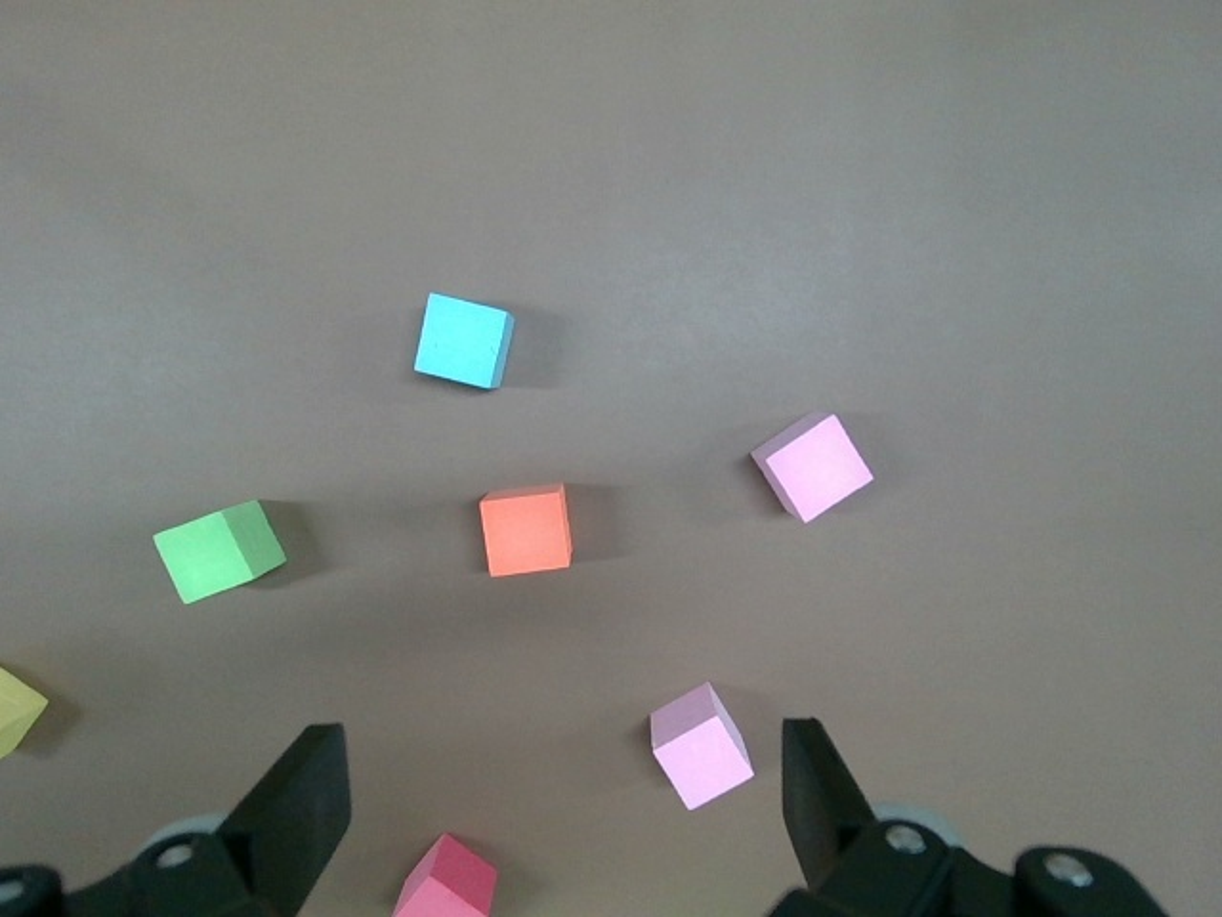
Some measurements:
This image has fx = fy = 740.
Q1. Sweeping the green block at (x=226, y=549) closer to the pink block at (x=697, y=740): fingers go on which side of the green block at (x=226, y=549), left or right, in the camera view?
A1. left

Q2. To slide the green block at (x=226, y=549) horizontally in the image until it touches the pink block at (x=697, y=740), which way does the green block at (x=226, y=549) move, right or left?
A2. right

